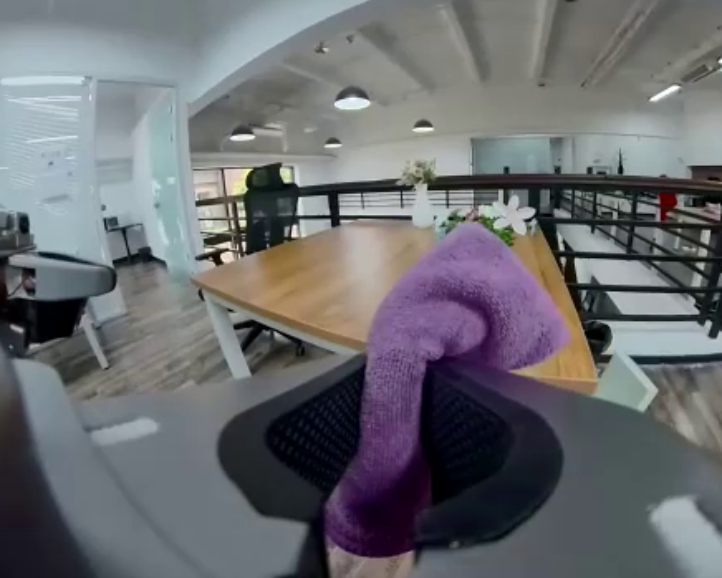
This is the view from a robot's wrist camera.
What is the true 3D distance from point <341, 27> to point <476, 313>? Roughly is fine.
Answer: roughly 84 inches
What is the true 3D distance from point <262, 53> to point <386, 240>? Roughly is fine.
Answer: roughly 80 inches
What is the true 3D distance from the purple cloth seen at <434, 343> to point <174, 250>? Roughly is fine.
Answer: roughly 156 inches
